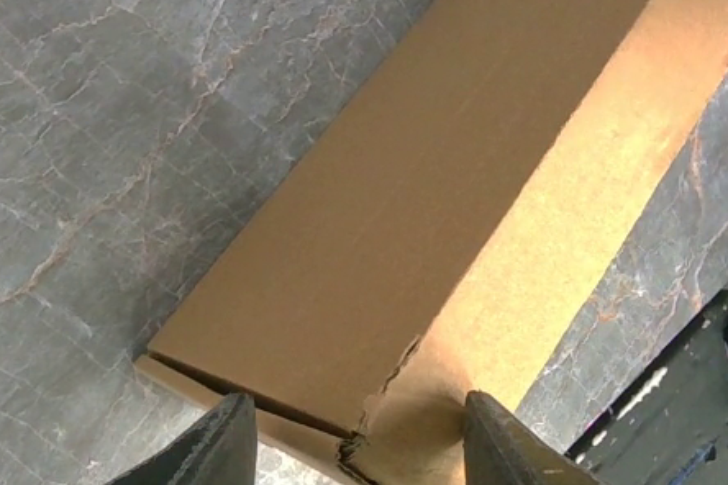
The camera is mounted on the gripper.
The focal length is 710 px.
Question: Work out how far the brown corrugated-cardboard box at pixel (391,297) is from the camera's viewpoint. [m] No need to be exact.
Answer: 0.16 meters

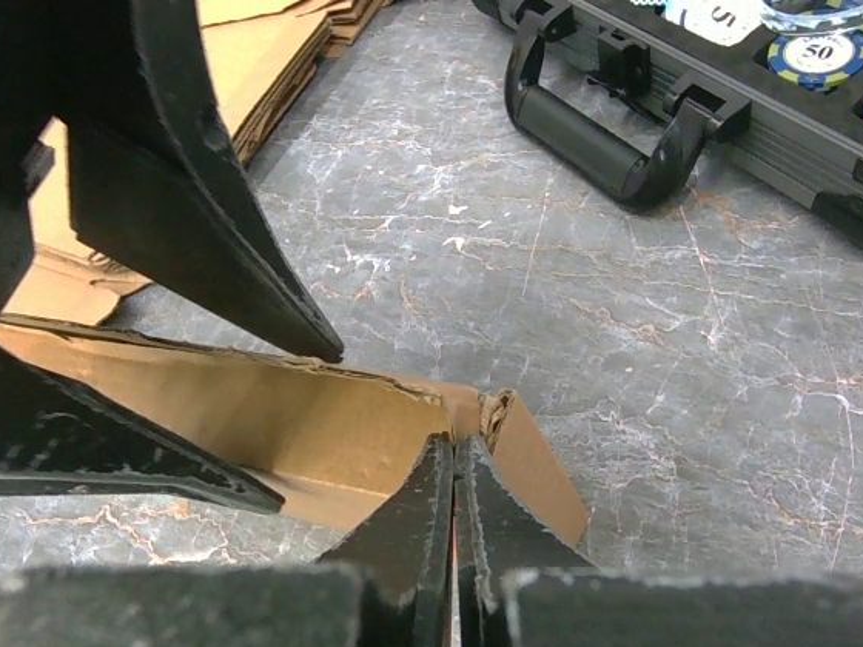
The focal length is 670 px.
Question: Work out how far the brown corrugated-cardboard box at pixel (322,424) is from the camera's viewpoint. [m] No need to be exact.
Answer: 0.17 meters

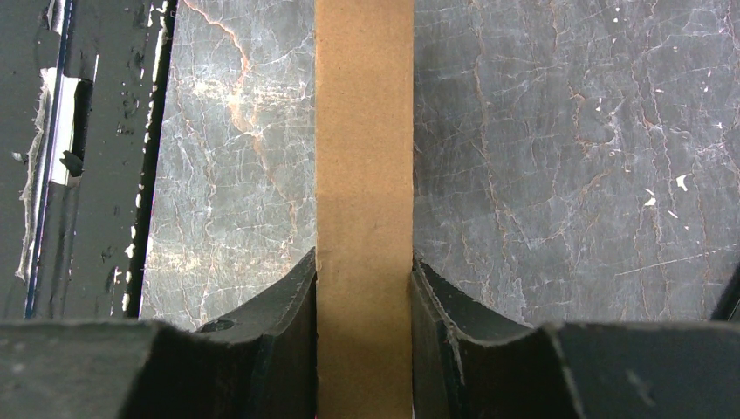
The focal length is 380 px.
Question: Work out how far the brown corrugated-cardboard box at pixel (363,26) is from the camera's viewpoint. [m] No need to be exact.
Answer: 0.11 meters

